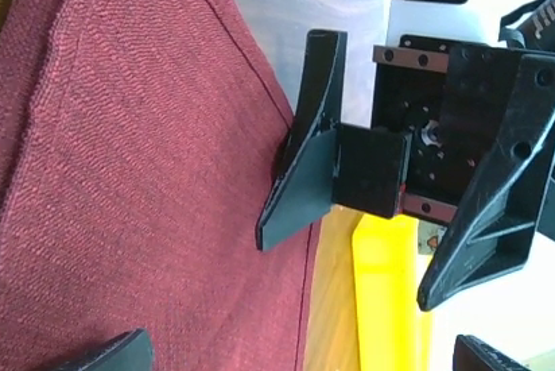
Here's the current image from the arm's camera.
fingertip plane to the cloth located at <93, 208> = 0.9 inches
the yellow tray located at <395, 329> fingertip range = 14.8 inches
the cloth located at <93, 208> side-to-side offset = 2.2 inches to the left
